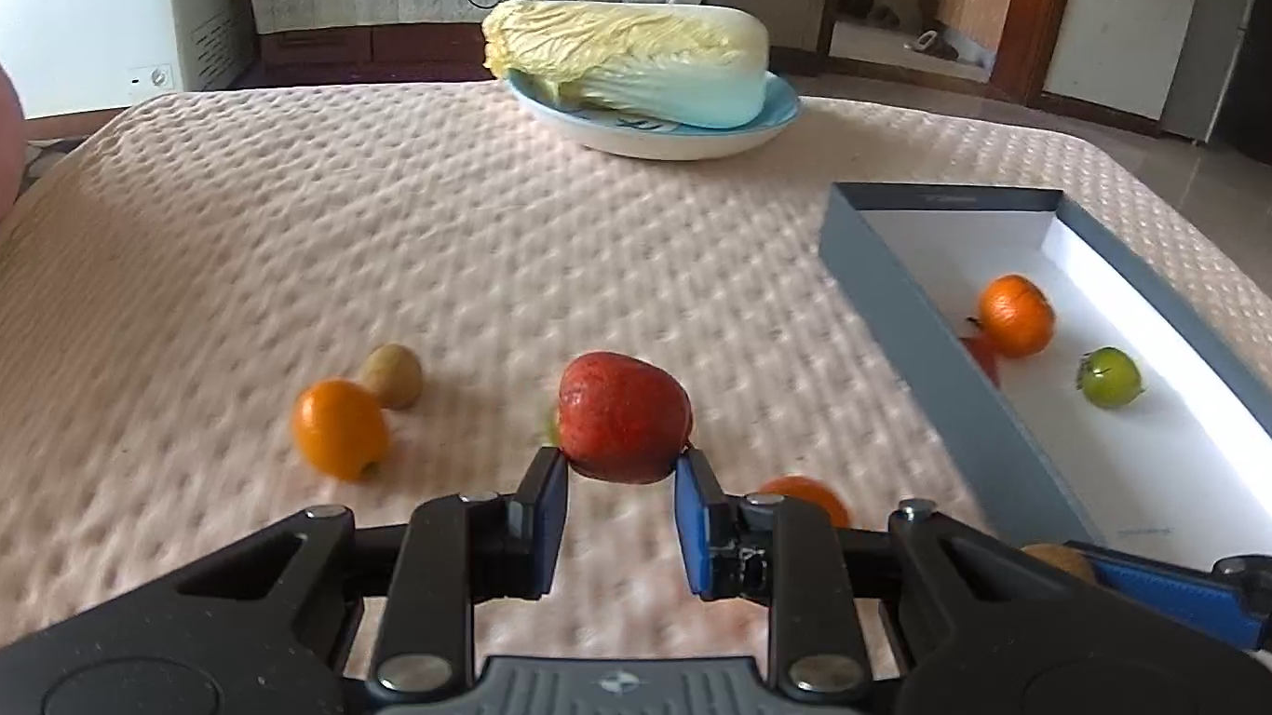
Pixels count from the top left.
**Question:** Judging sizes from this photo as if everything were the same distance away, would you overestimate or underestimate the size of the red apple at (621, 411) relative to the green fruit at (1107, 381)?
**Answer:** overestimate

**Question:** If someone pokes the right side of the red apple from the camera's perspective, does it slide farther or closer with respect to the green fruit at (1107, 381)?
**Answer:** farther

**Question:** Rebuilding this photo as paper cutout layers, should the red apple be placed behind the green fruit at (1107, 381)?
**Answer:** no

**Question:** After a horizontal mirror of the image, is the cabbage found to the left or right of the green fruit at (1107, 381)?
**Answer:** right

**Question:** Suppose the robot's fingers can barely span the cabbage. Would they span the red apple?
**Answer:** yes

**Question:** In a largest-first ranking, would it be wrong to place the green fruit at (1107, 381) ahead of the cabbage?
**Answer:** yes

